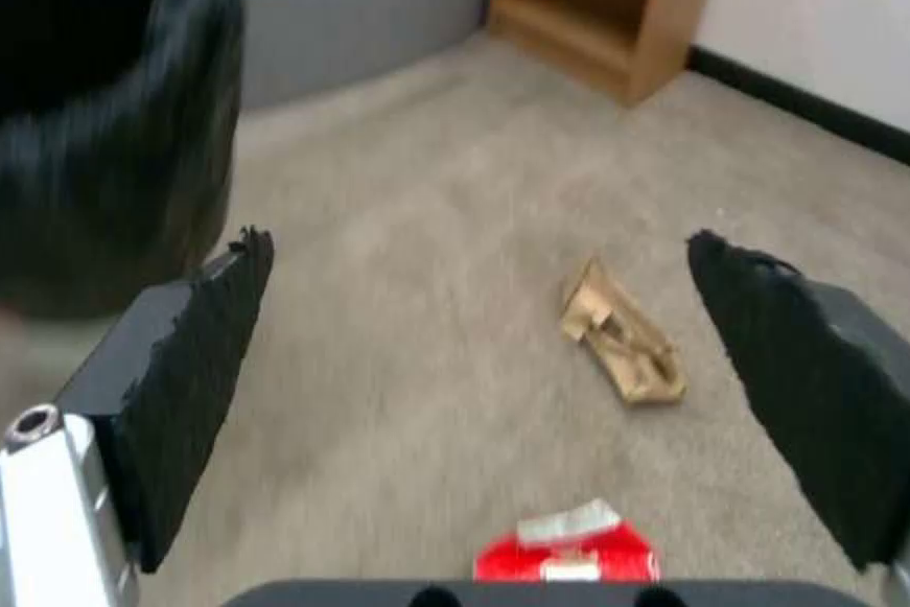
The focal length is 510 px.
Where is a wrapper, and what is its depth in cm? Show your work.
Position in the image: (567, 553)
Opposite edges: (495, 540), (646, 540)
Size in pixels = 646 - 495 = 151 px
Actual size: about 12.3 cm
Distance from the camera = focal length * actual size / size in pixels = 510 * 12.3 / 151 = 41.5 cm
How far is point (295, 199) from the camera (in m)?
0.702
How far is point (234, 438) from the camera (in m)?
0.471
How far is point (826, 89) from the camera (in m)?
1.094
